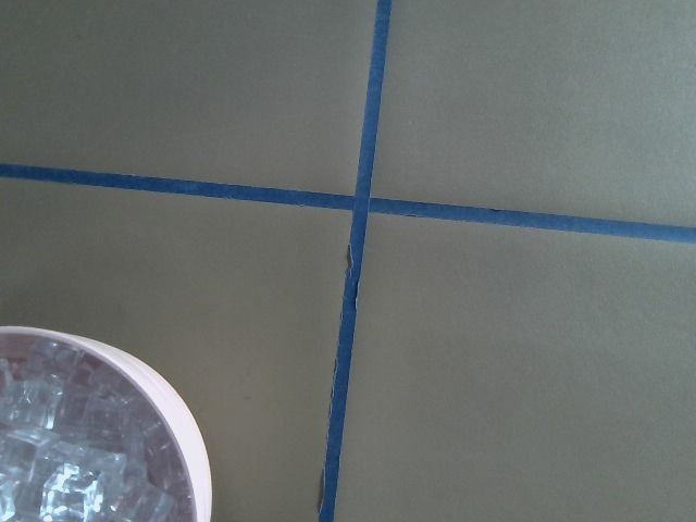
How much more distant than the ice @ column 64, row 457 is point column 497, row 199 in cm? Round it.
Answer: 5 centimetres.
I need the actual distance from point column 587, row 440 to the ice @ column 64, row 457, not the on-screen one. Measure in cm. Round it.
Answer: 32 centimetres.
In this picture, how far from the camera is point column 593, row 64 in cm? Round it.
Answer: 34 centimetres.
